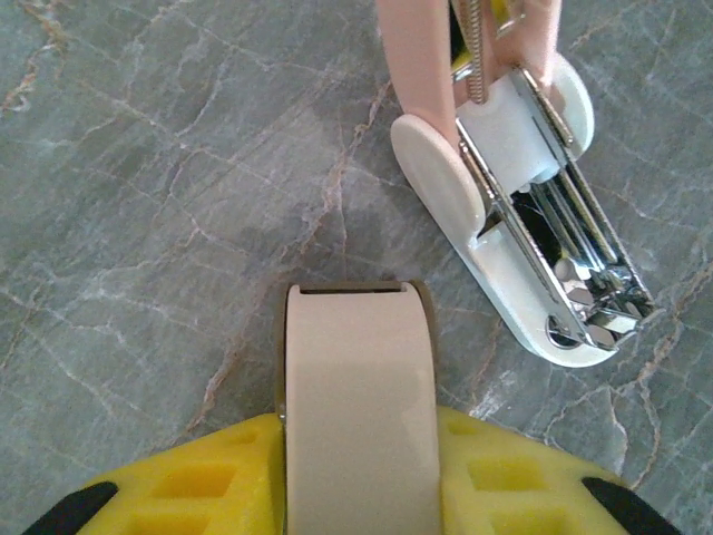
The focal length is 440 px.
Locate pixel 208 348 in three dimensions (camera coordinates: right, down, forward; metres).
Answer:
(-0.030, 0.017, 0.094)

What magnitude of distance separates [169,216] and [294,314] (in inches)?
1.62

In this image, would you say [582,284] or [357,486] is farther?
[582,284]

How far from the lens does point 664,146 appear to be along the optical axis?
10.2cm

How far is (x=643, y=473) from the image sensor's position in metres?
0.10

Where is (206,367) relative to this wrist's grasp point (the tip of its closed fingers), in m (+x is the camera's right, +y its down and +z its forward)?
(-0.032, -0.014, 0.000)

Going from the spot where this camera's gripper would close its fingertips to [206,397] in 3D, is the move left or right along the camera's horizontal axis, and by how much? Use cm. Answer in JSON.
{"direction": "left", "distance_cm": 3.2}

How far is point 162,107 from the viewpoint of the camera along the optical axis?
91 mm

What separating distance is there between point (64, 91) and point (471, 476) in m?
0.11

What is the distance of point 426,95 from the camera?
0.222ft

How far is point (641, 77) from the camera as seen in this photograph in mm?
100

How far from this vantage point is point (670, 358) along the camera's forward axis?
10.3 centimetres

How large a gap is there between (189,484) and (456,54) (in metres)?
0.08

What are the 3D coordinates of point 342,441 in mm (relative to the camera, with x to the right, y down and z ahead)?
(-1, 25, 64)

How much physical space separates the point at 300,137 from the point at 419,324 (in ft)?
0.16

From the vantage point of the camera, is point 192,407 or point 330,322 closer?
point 330,322

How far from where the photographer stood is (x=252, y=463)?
6.9cm

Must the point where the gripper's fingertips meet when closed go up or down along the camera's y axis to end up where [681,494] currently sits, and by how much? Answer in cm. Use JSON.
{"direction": "down", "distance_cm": 2.0}

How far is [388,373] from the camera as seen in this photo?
6.5 cm

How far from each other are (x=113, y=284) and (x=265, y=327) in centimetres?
3.3

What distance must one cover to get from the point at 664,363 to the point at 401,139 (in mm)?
83

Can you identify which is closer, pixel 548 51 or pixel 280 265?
pixel 548 51

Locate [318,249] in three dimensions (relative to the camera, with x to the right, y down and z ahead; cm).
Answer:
(-0.7, -0.4, 9.5)

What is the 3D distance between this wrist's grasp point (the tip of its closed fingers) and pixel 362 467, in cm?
3.1

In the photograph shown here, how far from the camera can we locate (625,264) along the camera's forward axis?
0.265 ft
